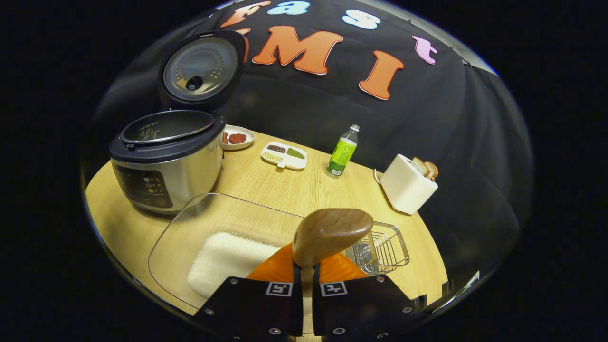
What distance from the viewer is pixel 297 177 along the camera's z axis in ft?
1.488

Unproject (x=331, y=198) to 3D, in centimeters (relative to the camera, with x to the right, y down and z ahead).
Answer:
(7.4, 7.4, 41.0)

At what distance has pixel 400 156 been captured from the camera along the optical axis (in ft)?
1.665

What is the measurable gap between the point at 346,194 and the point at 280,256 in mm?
372

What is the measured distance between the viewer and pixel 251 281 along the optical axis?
0.064 meters

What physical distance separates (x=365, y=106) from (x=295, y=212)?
599mm

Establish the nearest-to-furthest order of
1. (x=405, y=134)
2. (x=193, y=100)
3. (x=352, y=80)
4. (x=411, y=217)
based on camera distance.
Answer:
1. (x=193, y=100)
2. (x=411, y=217)
3. (x=352, y=80)
4. (x=405, y=134)

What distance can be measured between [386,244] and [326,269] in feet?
0.976

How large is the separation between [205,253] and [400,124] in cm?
88.0

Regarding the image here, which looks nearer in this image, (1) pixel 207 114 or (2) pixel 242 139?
(1) pixel 207 114

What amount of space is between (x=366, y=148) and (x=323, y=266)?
0.725 m

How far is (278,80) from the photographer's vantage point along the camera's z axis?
556 millimetres

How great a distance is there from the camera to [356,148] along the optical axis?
0.724m

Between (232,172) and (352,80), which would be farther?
(352,80)

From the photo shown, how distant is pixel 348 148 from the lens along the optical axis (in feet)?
1.481

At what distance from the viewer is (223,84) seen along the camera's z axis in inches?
8.93

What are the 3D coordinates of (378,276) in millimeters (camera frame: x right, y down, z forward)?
(45, 70, 64)

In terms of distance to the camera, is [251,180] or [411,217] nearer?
[251,180]

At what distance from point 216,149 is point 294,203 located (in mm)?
218

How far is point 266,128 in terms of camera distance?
2.318 ft

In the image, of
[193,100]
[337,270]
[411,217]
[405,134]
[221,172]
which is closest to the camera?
[337,270]

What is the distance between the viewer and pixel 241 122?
2.276ft

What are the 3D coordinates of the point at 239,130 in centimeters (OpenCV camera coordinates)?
(-28.4, -21.4, 59.2)
